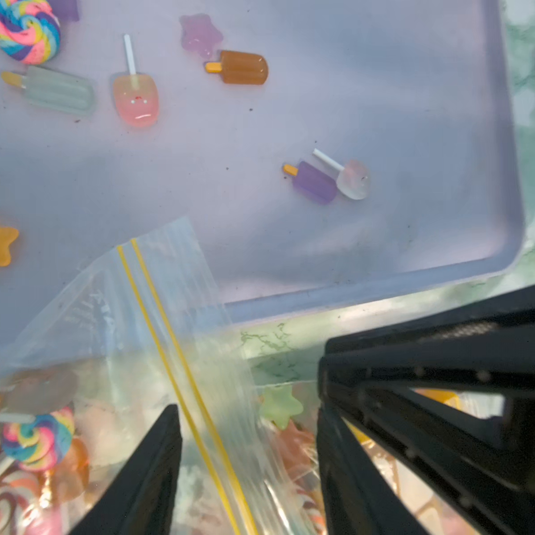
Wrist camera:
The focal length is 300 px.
offset from gripper axis to the tray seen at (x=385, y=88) = 92 millimeters right, then 89 millimeters up
forward end effector travel left to the tray = 158 millimeters
